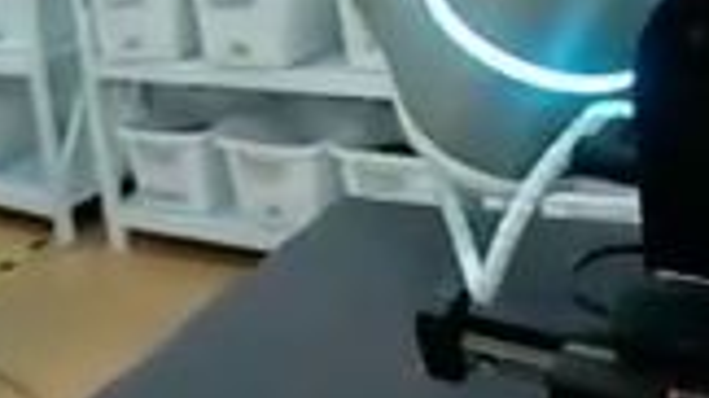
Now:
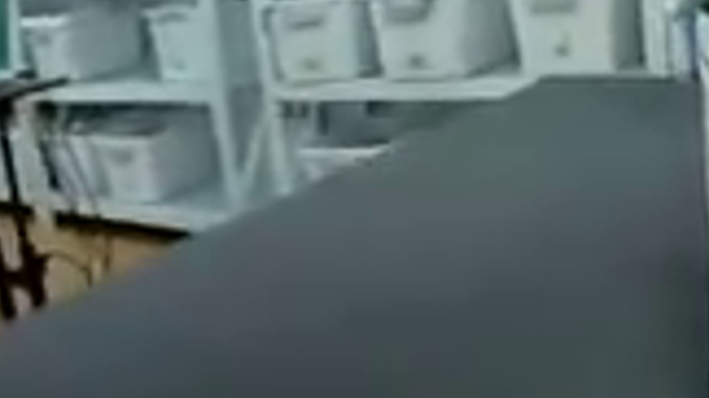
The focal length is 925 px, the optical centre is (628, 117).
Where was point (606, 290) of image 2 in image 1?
out of view
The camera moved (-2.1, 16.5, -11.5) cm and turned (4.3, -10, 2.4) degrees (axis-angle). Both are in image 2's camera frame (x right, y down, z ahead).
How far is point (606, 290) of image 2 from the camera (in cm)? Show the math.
In image 1: out of view, so can't triangulate
Depth by eye: about 37.1 cm
